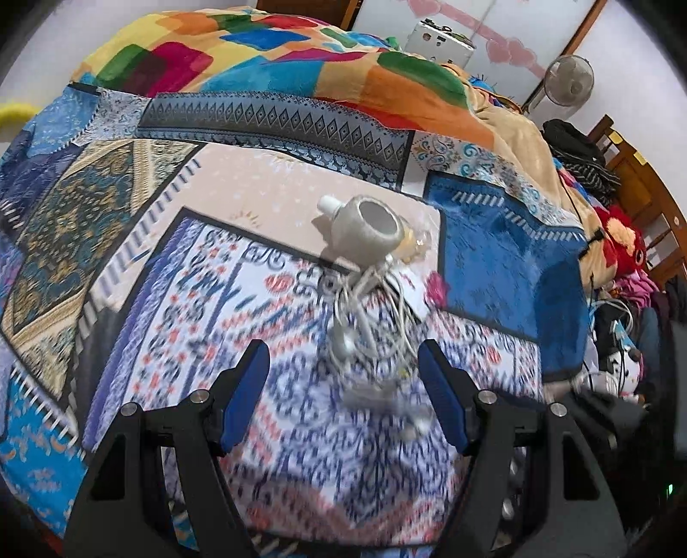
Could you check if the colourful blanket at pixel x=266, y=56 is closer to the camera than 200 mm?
No.
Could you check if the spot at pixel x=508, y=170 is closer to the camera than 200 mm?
No.
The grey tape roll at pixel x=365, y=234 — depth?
131 mm.
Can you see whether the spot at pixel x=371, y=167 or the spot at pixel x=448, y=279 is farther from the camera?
The spot at pixel x=371, y=167.
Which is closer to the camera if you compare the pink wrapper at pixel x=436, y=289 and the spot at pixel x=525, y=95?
The pink wrapper at pixel x=436, y=289.
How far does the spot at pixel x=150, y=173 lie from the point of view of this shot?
161 mm.
